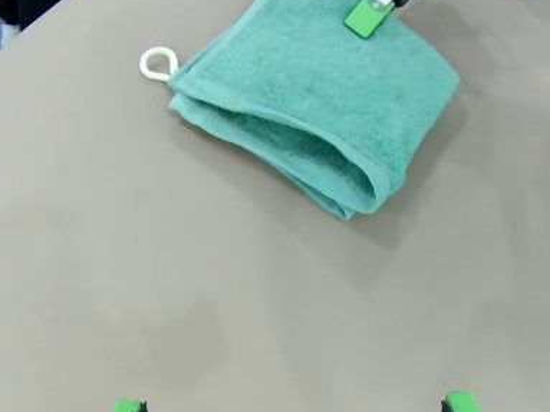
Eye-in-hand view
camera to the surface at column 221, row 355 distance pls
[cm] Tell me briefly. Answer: Around 31.9 centimeters.
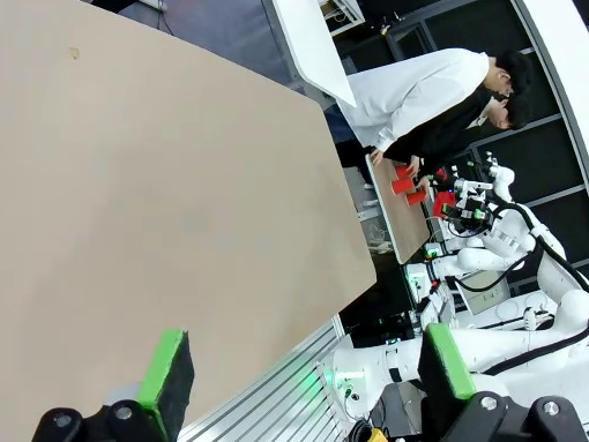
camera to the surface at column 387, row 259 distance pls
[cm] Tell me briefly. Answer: Around 219.0 centimeters.
